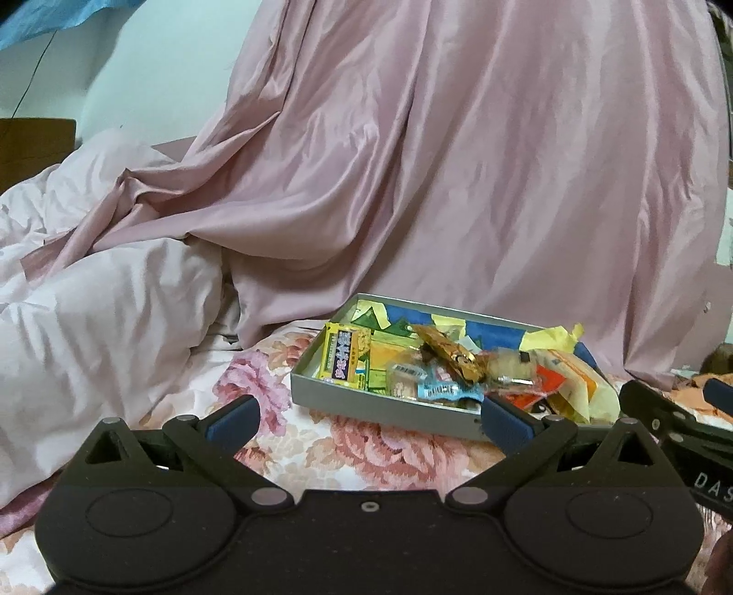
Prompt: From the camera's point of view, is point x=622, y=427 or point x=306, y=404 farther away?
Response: Point x=306, y=404.

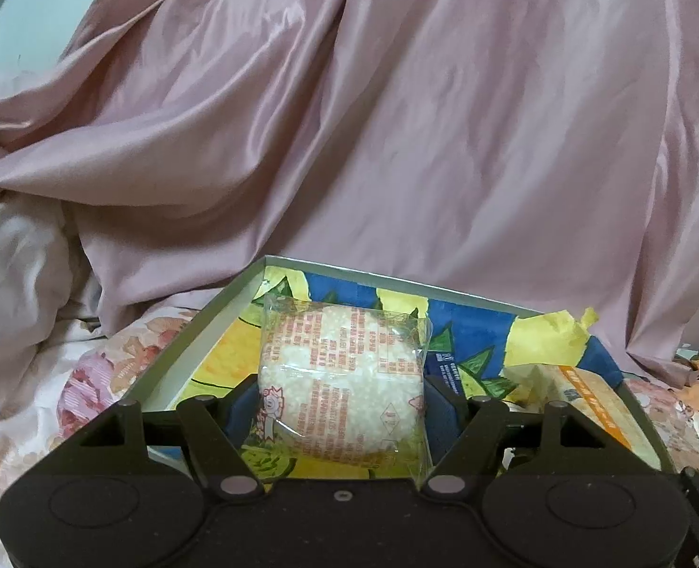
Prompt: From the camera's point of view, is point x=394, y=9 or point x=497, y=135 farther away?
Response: Point x=497, y=135.

